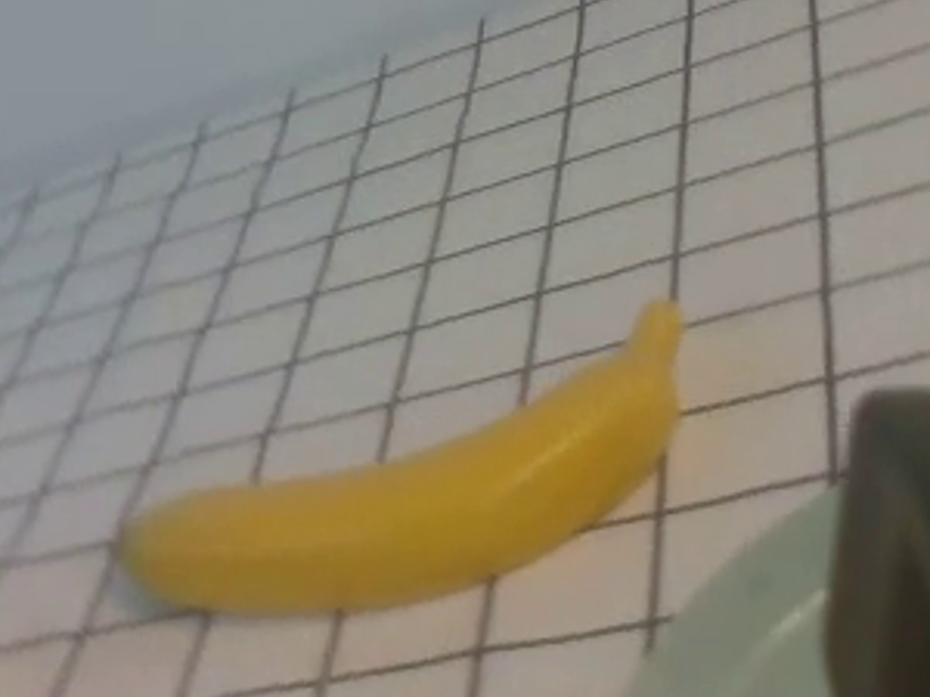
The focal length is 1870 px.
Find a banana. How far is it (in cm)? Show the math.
Position in the image: (420, 528)
Endpoints: (175, 602), (674, 398)
Size in pixels = √((674 − 175)² + (602 − 398)²) = 539 px
Actual size ≈ 16.4 cm
Distance = focal length × actual size ÷ size in pixels = 1870 × 16.4 ÷ 539 = 56.9 cm
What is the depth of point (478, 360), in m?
0.638
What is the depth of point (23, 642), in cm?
62.7
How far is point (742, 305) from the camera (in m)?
0.595
